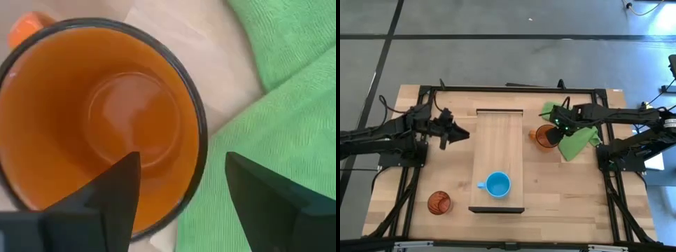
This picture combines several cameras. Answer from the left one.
What's the approach-axis offset to the green cloth seen at (x=307, y=91) from the fingertips?
=> Looking down the gripper's axis, the fingertips are behind the green cloth seen at (x=307, y=91) by 0.083 meters.
Which direction, left or right, aligns the end effector with the green cloth seen at (x=307, y=91)?
=> From the hand's current position, the green cloth seen at (x=307, y=91) is to the right.
To have my jaws aim straight at the green cloth seen at (x=307, y=91), which way in my camera view: up or down?
=> In this camera frame, the fingers aim at the green cloth seen at (x=307, y=91) once they move up.
